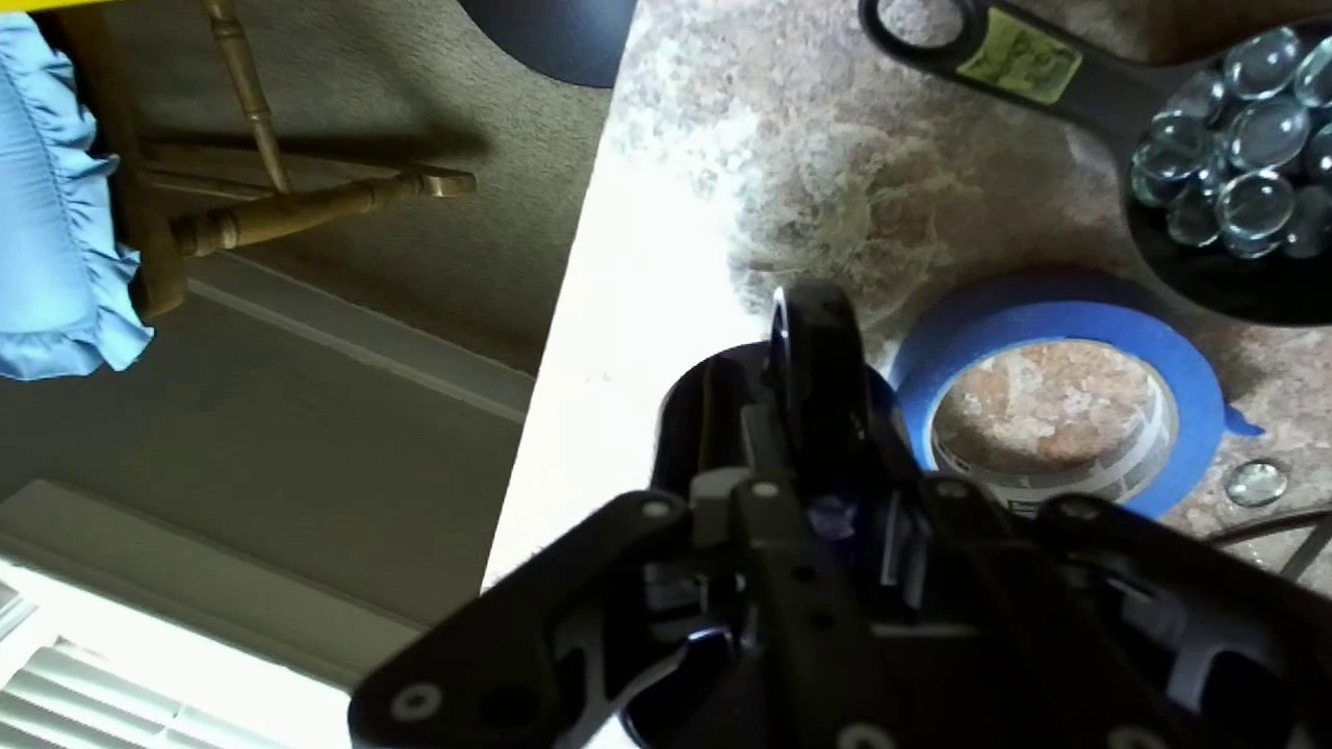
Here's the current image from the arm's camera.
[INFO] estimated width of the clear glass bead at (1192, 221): 1.8 centimetres.
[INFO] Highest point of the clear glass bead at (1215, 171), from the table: 1.5 centimetres.
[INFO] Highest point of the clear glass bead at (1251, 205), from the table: 1.6 centimetres.
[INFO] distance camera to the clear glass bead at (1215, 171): 22.2 centimetres.
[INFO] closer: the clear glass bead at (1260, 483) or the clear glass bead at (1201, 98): The clear glass bead at (1201, 98).
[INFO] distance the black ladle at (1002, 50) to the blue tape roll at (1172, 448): 15.0 centimetres.
